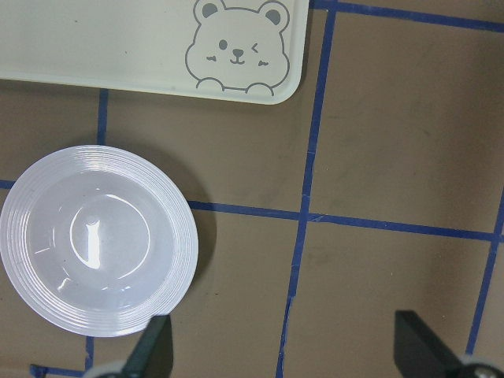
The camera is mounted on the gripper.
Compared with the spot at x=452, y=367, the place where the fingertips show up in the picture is higher.
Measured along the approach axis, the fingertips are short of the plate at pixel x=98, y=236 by 27 centimetres.
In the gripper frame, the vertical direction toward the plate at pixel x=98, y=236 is down.
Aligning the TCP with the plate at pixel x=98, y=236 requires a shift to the left.
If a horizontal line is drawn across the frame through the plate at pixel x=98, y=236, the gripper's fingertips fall below it.
